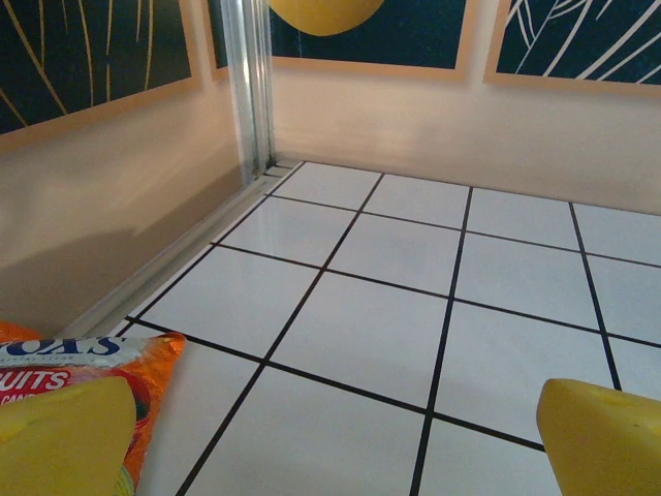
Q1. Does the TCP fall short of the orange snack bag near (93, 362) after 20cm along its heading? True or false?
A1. false

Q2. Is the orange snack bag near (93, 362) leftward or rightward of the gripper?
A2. left

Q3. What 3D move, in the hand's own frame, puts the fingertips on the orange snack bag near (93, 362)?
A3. left by 11.9cm, down by 6.8cm, forward by 8.7cm

